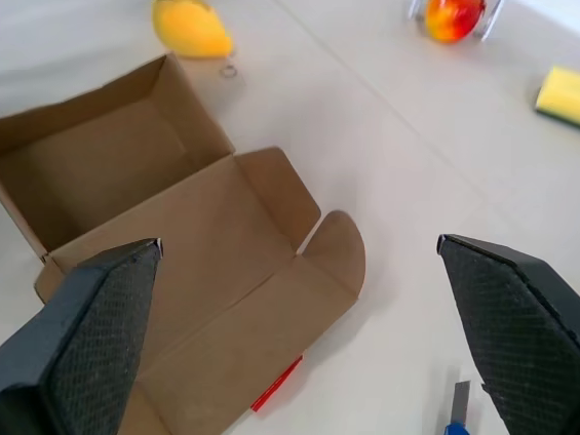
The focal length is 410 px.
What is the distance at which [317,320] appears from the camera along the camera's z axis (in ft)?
0.887

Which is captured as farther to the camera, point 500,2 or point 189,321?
point 500,2

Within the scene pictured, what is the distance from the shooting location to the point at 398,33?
549 millimetres

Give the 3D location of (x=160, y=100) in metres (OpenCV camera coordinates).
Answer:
(-0.108, -0.099, 0.337)

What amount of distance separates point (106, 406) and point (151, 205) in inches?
8.19

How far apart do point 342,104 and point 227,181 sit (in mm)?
197

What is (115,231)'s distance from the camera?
24.9 centimetres

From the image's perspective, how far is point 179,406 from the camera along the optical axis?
0.231 m

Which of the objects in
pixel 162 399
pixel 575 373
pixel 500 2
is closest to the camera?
pixel 575 373

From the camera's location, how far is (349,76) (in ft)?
1.551

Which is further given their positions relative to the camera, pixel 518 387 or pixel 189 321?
pixel 189 321

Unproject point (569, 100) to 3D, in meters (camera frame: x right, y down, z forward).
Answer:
(0.303, -0.128, 0.440)

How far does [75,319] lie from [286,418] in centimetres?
20.3

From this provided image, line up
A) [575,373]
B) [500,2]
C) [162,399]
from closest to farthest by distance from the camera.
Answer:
[575,373] < [162,399] < [500,2]

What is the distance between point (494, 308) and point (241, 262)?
225 millimetres

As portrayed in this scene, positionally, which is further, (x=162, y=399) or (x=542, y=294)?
(x=162, y=399)

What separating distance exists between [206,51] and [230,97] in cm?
6.4

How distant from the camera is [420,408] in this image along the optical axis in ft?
0.794

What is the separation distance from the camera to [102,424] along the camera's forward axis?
0.222 feet

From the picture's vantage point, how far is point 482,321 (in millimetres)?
83

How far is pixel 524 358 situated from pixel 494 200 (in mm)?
324

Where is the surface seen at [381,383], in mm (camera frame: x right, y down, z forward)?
(56, 102, 250)

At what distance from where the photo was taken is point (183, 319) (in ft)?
0.856
